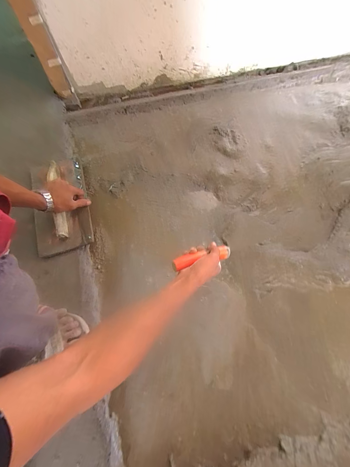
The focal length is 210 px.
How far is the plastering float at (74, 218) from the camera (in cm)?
66.2
